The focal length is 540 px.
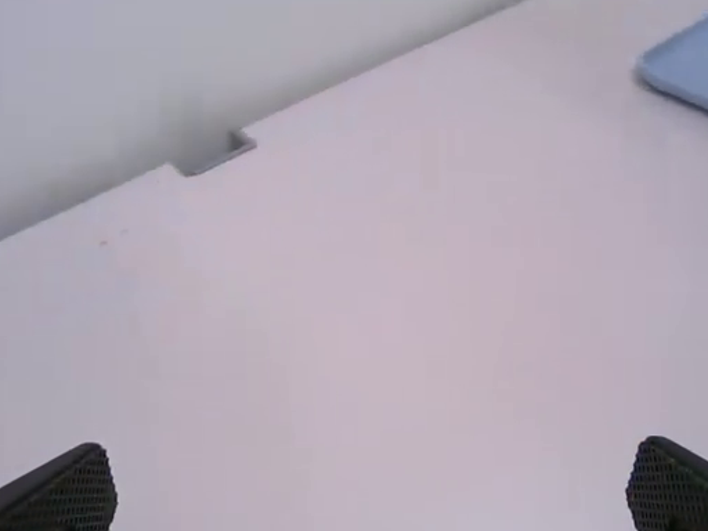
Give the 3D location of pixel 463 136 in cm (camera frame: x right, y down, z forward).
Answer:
(9.3, -10.9, 45.3)

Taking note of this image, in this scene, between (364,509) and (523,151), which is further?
(523,151)

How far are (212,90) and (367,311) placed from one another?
251 mm

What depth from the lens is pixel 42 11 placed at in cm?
35.2

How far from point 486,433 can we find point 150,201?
0.294 m

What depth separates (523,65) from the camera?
1.739ft

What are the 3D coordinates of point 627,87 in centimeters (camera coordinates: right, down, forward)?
(25.6, -16.7, 49.8)

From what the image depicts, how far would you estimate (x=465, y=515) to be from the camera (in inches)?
9.90

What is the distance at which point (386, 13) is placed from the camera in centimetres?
53.4

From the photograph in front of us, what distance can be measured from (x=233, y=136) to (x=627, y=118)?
1.124 feet

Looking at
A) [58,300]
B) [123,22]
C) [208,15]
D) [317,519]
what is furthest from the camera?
[208,15]

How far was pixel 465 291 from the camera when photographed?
342 millimetres

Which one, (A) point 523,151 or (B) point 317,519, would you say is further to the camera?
(A) point 523,151

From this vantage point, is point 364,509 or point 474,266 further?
point 474,266

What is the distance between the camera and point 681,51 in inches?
21.02

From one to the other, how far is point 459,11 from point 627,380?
18.22 inches

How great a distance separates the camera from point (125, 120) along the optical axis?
427 mm

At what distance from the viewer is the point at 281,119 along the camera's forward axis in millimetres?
479

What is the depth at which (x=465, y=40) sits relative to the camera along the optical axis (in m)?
0.568

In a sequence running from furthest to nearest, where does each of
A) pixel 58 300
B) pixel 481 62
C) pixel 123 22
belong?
pixel 481 62 > pixel 123 22 > pixel 58 300

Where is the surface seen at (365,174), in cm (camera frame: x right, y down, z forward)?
(0.9, -7.0, 42.3)

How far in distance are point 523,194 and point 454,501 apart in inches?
9.28

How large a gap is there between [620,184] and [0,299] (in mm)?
443
